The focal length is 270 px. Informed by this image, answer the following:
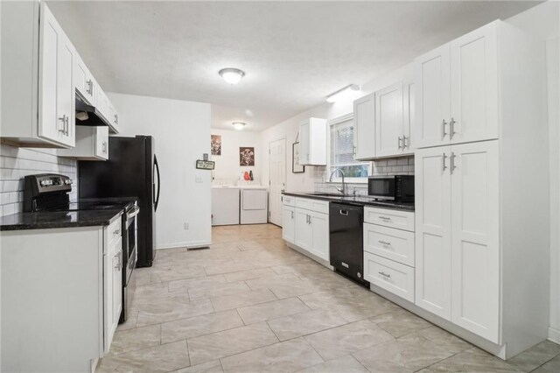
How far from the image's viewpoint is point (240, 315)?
225 cm

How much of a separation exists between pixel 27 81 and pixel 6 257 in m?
0.91

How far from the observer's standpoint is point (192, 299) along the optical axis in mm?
2539

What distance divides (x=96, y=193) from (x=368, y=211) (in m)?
3.21

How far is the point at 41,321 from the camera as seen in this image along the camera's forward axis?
143 cm

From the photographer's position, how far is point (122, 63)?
3078 millimetres

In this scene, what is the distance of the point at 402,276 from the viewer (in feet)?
7.59

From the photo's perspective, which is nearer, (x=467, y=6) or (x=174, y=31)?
(x=467, y=6)

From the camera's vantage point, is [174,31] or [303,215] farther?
[303,215]

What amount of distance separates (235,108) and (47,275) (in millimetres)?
4093

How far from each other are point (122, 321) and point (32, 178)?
48.8 inches

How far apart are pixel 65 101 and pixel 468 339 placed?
313 cm

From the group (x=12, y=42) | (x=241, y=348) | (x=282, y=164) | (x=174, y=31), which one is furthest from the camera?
(x=282, y=164)

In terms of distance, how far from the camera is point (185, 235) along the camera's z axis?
4492 millimetres

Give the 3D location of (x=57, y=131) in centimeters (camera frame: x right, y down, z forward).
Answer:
(-132, -32, 160)

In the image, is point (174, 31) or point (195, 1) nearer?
point (195, 1)

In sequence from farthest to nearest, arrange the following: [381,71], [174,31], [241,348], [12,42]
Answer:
[381,71]
[174,31]
[241,348]
[12,42]

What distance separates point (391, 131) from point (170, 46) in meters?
2.43

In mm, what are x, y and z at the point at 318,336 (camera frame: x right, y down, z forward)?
(282, 1085, 1947)

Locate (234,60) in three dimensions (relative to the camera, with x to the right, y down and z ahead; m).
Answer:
(-0.50, -1.41, 3.02)

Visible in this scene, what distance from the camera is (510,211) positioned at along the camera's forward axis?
1.70 metres

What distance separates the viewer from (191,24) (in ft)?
7.60

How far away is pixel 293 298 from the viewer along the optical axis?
8.49 feet
